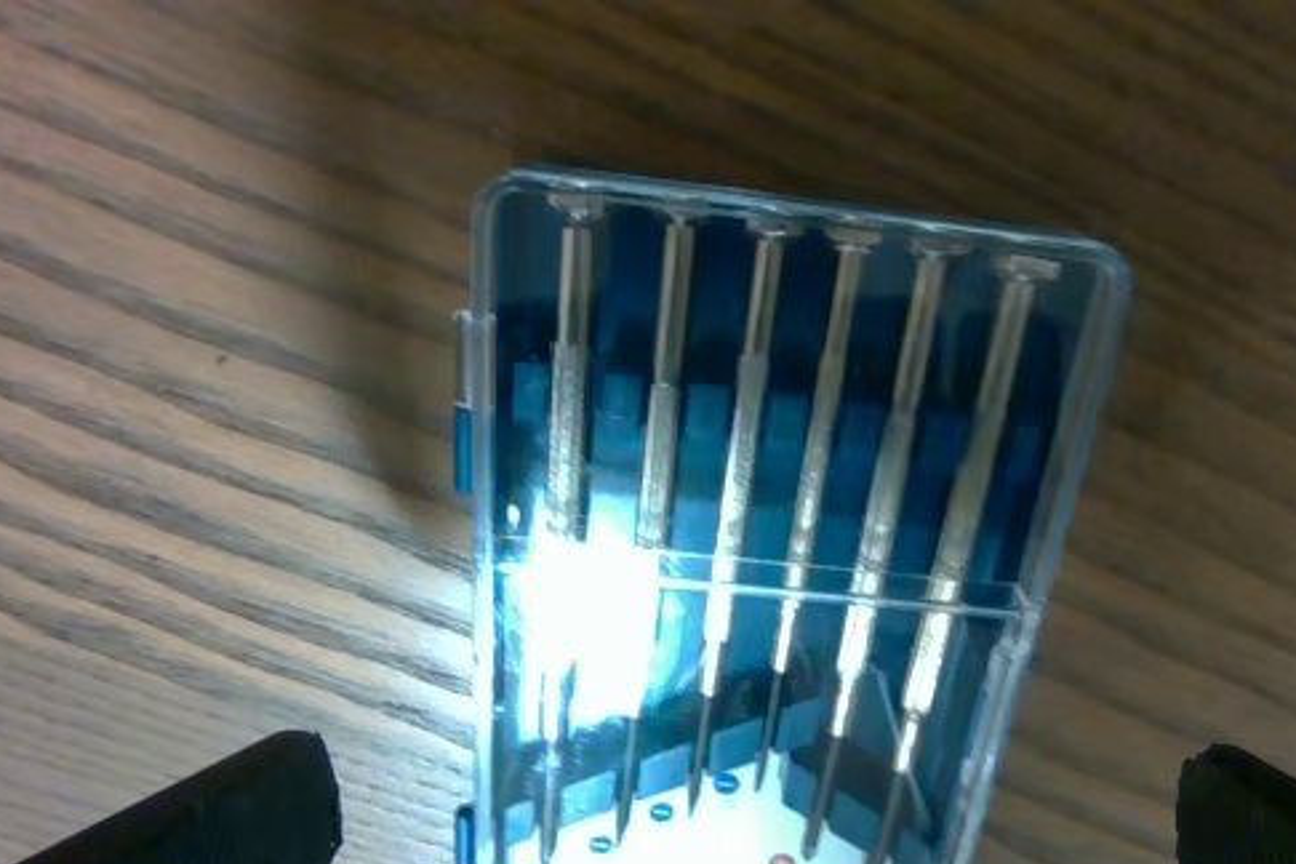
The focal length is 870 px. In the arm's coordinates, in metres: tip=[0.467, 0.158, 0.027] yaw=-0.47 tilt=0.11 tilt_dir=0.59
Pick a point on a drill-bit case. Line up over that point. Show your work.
Drill-bit case: at (614, 254)
Where the gripper would land: (745, 656)
Error right in the image: about -0.014 m
Error up in the image: about 0.054 m
Image right, in the arm's axes = (cos(yaw), sin(yaw)) = (cos(-0.47), sin(-0.47)) = (0.892, -0.453)
Image up, in the arm's axes = (-sin(yaw), cos(yaw)) = (0.453, 0.892)
Move = error right * image right + error up * image up = -0.014 * (0.892, -0.453) + 0.054 * (0.453, 0.892) = (0.012, 0.055) m
Goal = tip + move = (0.467, 0.158) + (0.012, 0.055) = (0.479, 0.213) m
Length of the move = sqrt(0.012^2 + 0.055^2) = 0.056 m
Already lined up (within 0.02 m)? 0.056 >= 0.02, so no
